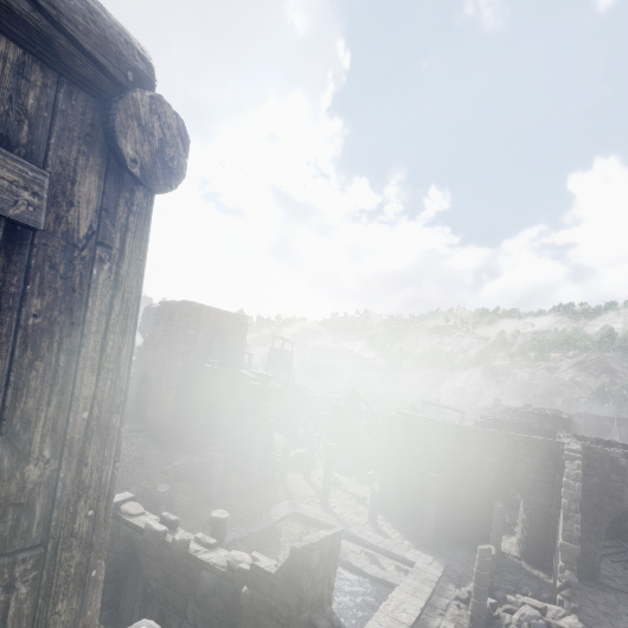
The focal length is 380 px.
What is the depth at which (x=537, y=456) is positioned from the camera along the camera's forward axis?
71.2 feet

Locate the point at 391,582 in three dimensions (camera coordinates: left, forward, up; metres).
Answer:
(-3.61, 17.22, -12.53)

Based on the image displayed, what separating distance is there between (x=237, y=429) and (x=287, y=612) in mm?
20290

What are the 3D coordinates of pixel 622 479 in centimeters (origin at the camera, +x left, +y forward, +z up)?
(-1624, 1957, -874)

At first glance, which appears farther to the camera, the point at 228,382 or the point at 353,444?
the point at 353,444

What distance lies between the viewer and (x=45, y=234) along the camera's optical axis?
1483 millimetres

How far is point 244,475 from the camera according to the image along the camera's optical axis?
84.7 ft

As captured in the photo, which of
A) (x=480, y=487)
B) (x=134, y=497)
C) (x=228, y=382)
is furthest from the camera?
(x=228, y=382)

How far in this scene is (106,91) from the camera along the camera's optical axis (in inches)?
65.9

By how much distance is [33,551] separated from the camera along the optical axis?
58.2 inches

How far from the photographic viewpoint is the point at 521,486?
21.8 metres

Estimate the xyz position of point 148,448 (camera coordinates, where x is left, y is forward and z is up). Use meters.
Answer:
(10.97, 24.95, -8.98)

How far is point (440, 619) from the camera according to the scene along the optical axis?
14517 millimetres

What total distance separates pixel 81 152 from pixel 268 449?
3006cm

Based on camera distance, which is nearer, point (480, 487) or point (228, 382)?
point (480, 487)

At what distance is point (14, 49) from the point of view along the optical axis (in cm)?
142

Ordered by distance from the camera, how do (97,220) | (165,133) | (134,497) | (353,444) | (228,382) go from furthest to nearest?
(353,444) > (228,382) > (134,497) > (165,133) > (97,220)

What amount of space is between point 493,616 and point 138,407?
26.7 m

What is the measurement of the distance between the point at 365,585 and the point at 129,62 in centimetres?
2016

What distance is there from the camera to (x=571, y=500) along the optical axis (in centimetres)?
1684

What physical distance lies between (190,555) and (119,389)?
866cm

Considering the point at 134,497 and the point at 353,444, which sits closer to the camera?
the point at 134,497

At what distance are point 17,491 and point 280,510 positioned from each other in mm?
23565
